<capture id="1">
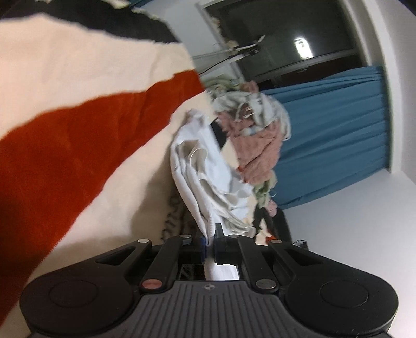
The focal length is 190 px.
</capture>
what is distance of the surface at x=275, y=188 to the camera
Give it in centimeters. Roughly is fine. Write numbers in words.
Two hundred fifteen centimetres
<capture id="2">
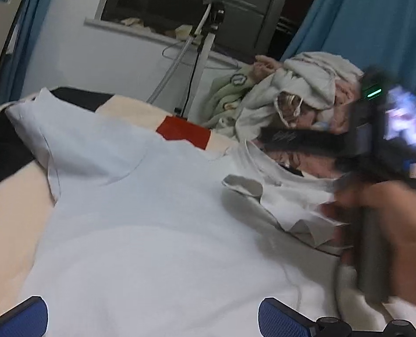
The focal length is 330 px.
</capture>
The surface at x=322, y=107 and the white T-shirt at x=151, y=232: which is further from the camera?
The surface at x=322, y=107
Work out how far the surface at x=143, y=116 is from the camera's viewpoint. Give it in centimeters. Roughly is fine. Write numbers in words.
Fifty-seven centimetres
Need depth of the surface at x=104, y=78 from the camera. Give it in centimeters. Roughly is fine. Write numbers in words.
One hundred sixty-six centimetres
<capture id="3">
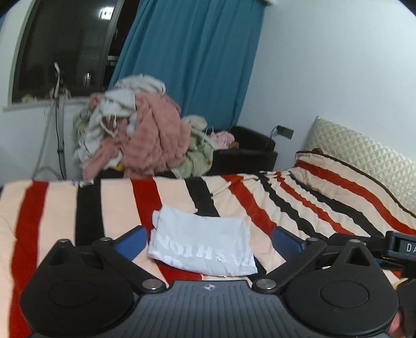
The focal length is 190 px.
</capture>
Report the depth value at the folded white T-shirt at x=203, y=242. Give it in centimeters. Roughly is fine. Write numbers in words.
Forty-eight centimetres
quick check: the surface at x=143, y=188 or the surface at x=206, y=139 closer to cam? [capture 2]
The surface at x=143, y=188
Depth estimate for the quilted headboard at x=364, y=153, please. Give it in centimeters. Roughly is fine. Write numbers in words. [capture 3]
One hundred one centimetres
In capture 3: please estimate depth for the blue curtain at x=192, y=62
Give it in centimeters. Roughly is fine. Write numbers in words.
One hundred fifty-seven centimetres
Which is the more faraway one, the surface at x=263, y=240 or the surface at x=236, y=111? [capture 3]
The surface at x=236, y=111
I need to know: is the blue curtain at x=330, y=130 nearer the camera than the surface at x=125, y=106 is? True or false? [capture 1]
False
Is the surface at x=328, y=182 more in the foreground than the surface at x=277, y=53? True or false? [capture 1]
False
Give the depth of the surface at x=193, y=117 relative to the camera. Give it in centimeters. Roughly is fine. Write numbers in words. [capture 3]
One hundred sixty-eight centimetres
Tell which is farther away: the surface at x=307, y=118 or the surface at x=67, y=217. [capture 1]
The surface at x=307, y=118
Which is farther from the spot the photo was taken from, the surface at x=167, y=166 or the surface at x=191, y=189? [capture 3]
The surface at x=167, y=166
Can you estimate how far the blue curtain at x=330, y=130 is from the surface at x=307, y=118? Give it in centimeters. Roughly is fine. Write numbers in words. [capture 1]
Thirty-two centimetres
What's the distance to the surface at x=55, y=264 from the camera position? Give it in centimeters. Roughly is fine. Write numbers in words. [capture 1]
Nine centimetres
